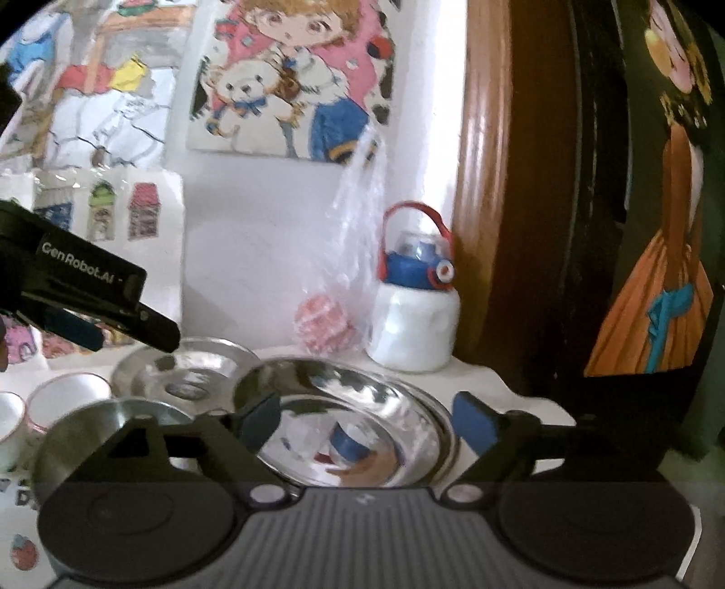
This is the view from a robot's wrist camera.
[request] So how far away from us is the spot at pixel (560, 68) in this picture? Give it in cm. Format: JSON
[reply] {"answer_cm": 37.6}
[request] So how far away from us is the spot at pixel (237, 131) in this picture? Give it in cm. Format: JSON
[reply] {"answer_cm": 32.6}
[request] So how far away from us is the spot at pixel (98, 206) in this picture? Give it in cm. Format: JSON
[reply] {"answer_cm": 26.4}
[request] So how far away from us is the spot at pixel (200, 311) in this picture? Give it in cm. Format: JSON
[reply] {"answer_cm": 37.1}
